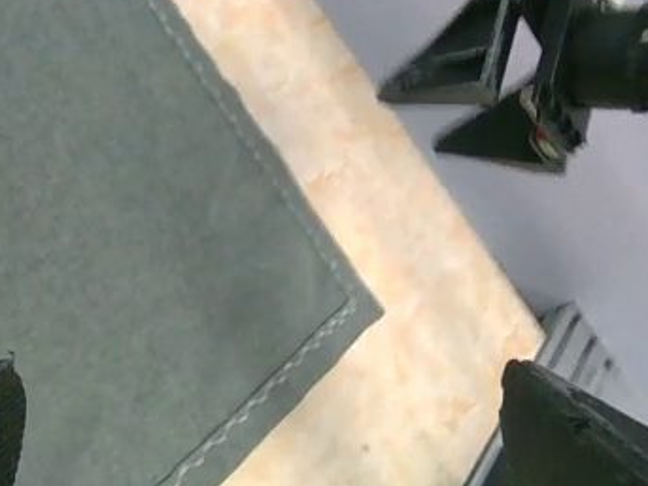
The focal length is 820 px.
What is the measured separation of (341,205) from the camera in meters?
0.673

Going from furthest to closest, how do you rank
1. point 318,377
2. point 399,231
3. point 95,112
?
point 399,231 > point 318,377 > point 95,112

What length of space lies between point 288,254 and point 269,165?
0.074 meters

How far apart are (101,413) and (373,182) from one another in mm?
344

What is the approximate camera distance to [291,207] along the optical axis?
63.0 cm

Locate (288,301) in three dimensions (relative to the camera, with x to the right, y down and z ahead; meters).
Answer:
(-0.027, 0.042, 0.588)

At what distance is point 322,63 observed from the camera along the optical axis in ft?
2.408

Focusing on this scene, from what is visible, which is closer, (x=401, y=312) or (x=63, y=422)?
(x=63, y=422)

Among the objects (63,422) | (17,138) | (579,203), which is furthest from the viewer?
(579,203)

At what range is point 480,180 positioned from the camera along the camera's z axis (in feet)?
2.713

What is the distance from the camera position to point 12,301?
44.2 centimetres

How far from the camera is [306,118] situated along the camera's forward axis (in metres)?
0.686

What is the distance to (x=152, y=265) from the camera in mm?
518

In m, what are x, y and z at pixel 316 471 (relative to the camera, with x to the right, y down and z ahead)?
(-0.006, 0.154, 0.544)

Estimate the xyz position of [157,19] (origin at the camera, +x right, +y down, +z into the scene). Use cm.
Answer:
(-12.6, -16.7, 61.3)

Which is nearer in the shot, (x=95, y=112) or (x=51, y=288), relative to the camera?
(x=51, y=288)

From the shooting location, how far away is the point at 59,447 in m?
0.427

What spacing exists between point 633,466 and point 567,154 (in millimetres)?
434

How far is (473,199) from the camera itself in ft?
2.660

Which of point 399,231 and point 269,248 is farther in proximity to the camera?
point 399,231

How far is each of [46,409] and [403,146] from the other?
0.442 meters

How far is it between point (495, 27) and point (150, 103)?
243 mm

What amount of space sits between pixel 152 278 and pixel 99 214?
0.172ft
